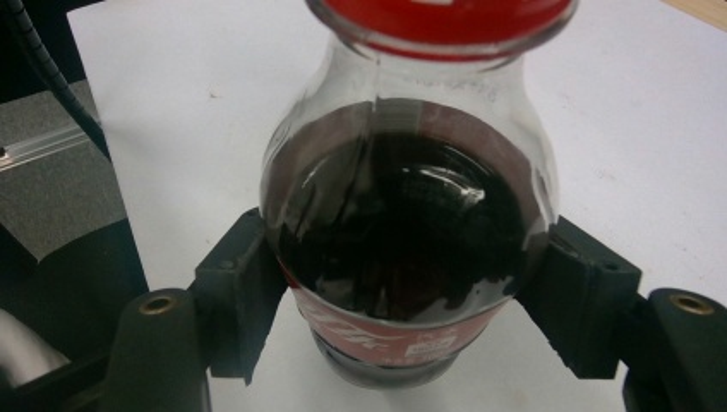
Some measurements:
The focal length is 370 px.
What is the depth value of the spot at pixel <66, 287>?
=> roughly 0.300 meters
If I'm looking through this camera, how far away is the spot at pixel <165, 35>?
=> roughly 0.337 meters
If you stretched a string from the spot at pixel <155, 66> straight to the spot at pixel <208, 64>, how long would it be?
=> roughly 0.046 meters
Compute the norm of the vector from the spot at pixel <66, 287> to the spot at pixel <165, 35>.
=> roughly 0.233 meters
